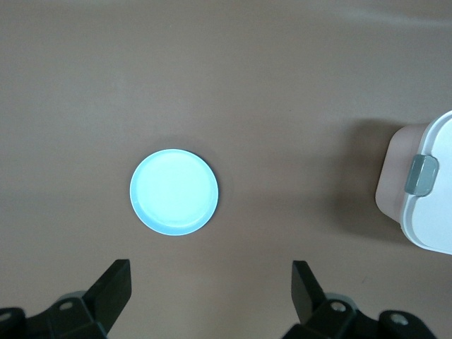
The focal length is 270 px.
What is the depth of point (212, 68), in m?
0.556
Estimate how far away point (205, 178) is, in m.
0.581
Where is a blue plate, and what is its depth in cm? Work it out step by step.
Pixel: (175, 191)
Edge pixels: (129, 192), (218, 192)
Span in pixels = 218 − 129 = 89 px
Physical span ≈ 18.8 cm
Depth = focal length × physical span ÷ span in pixels = 270 × 18.8 ÷ 89 = 57.0 cm
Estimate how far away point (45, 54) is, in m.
0.552
